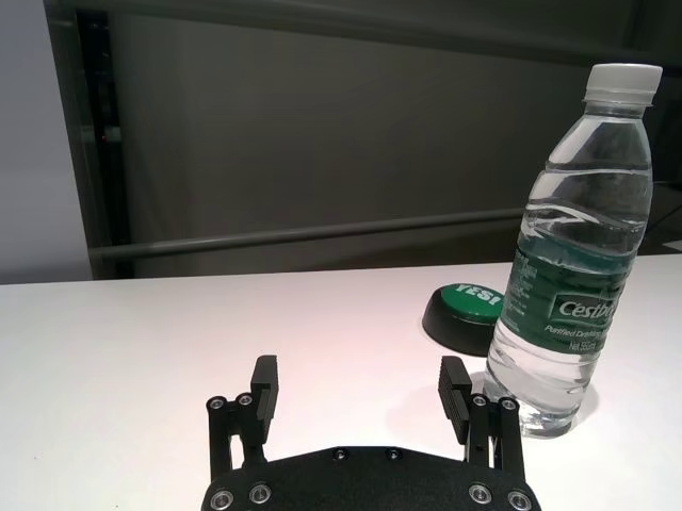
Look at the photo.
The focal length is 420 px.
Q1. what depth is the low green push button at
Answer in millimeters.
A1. 363

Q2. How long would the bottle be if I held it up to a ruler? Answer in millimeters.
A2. 226

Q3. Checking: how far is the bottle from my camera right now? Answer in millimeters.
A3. 226

